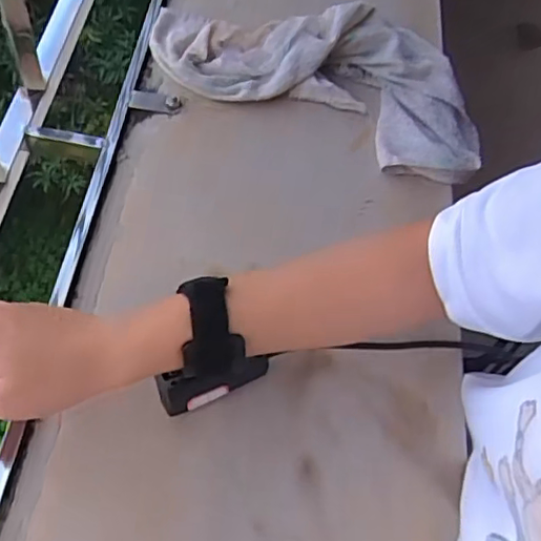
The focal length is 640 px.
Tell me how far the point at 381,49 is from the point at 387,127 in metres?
0.086

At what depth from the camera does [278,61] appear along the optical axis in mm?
578

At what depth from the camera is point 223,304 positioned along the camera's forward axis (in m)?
0.368

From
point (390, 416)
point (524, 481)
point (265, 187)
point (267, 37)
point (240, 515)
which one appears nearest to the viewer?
point (524, 481)

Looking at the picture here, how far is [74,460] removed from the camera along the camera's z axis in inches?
15.76

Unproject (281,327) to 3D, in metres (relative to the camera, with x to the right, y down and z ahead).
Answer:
(0.006, 0.033, 0.376)

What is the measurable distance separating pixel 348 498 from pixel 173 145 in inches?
12.42

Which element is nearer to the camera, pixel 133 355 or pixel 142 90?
pixel 133 355

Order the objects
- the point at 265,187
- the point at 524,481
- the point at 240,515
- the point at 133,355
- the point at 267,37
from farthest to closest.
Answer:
the point at 267,37 → the point at 265,187 → the point at 240,515 → the point at 133,355 → the point at 524,481

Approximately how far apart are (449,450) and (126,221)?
11.40 inches

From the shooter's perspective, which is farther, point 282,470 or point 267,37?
point 267,37

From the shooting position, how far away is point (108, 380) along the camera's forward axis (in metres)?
0.354

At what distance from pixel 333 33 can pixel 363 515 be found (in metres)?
0.403

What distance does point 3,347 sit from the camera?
0.334 m

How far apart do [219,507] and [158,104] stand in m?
0.348

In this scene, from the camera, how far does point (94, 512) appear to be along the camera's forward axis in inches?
15.33

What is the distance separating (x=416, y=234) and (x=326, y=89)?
0.241m

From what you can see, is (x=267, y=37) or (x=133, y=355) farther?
(x=267, y=37)

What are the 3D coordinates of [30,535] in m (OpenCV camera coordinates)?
(-0.141, 0.156, 0.380)

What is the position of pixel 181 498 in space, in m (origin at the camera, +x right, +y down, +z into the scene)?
(-0.055, 0.139, 0.398)

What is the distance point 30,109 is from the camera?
55.2 centimetres

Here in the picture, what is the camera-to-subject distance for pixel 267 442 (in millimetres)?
423

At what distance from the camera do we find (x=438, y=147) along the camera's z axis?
0.553 m
